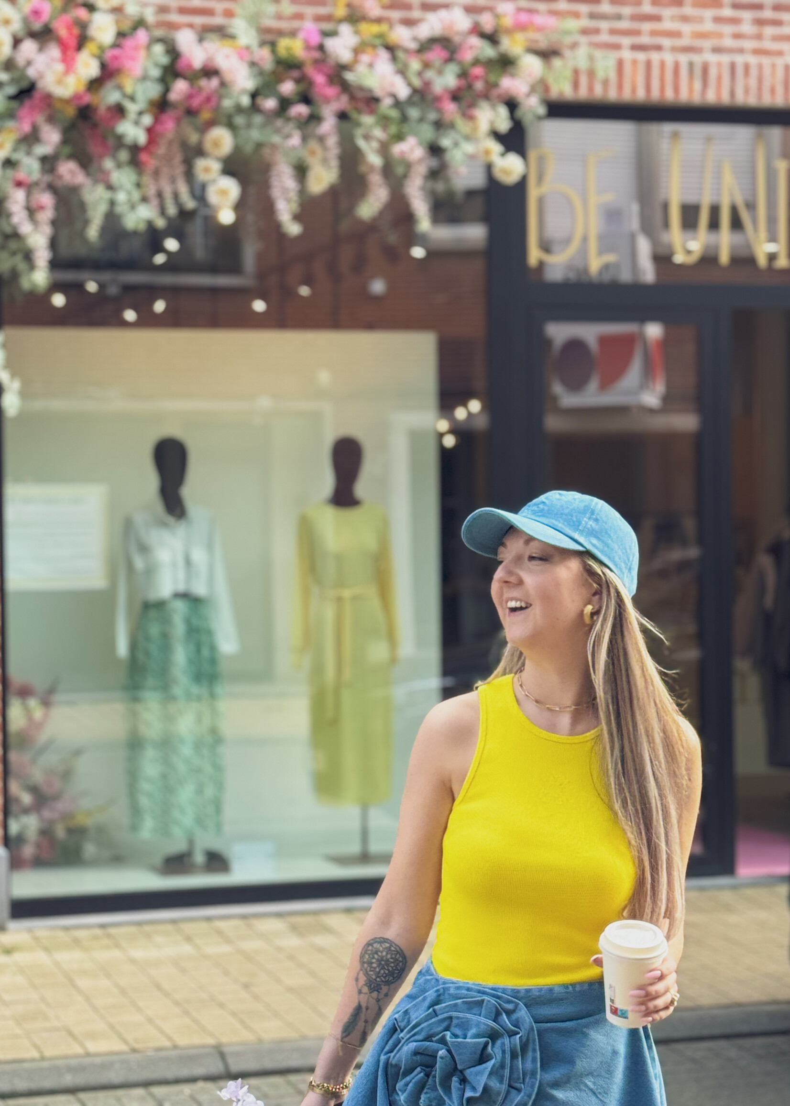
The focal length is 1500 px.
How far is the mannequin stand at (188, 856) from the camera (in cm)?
750.8
